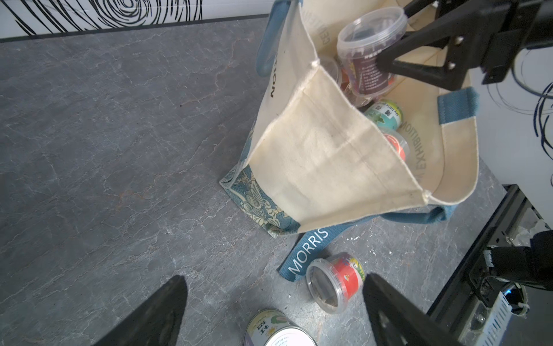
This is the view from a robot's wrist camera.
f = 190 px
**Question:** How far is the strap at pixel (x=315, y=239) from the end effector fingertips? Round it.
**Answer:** about 25 cm

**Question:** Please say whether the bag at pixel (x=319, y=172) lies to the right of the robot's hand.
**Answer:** yes

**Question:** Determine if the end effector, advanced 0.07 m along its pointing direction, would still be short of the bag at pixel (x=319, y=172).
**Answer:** yes

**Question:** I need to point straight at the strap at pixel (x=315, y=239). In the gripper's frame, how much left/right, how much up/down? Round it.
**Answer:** right by 7 cm, down by 15 cm

